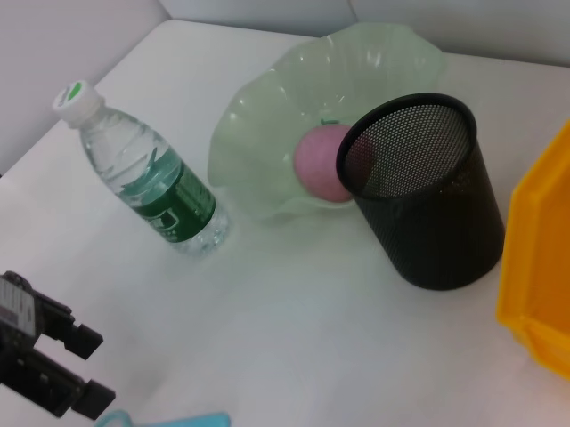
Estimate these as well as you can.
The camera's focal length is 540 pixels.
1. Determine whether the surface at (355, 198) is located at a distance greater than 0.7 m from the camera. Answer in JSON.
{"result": false}
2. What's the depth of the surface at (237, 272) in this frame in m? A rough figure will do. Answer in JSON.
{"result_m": 0.46}
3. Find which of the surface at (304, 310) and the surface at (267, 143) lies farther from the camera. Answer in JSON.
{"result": "surface at (267, 143)"}
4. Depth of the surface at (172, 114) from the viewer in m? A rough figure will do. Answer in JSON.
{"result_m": 0.68}
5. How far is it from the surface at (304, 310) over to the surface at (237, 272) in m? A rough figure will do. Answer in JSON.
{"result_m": 0.08}
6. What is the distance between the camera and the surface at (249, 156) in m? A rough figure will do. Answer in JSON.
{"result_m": 0.50}
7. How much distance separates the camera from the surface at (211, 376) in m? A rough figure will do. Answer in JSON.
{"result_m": 0.41}
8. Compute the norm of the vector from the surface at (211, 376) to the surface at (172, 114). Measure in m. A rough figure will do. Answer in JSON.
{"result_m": 0.38}
